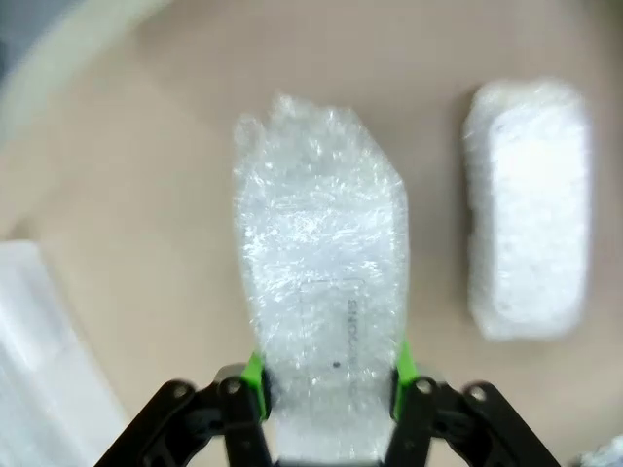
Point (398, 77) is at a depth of 228 mm.
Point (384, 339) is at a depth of 113 mm.
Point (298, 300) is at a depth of 111 mm.
